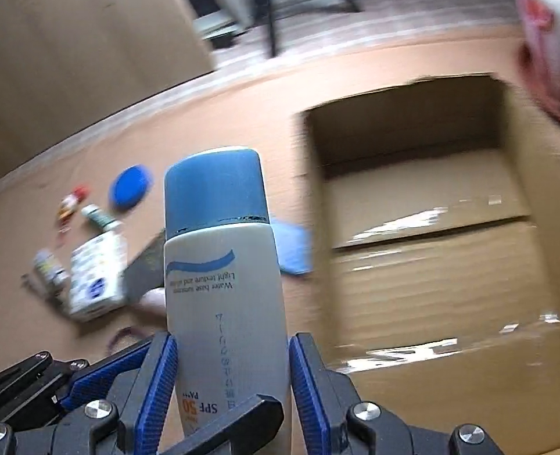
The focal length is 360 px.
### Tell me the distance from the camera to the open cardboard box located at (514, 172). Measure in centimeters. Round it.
23

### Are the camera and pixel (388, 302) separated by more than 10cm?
yes

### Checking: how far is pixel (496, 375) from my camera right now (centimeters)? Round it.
18

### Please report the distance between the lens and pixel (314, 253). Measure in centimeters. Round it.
21

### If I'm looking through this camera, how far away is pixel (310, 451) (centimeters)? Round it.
8

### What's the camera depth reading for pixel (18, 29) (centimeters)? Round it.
35

